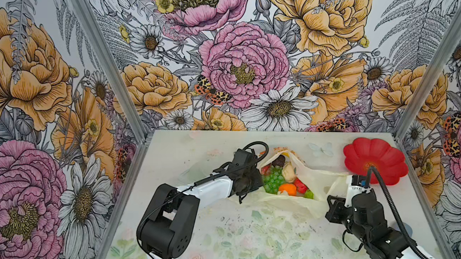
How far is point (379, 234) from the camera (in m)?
0.63
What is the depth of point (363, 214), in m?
0.62
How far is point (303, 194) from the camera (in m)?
1.00
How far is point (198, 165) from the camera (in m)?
1.14
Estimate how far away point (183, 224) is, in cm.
52.5
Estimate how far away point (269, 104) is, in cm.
115.2
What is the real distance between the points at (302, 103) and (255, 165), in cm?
52.0
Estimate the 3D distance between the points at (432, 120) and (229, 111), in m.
0.82
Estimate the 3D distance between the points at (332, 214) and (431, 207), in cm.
57.4
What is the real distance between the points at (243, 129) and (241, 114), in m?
0.09
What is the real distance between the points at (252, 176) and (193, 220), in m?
0.37
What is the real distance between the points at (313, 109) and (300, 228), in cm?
52.4
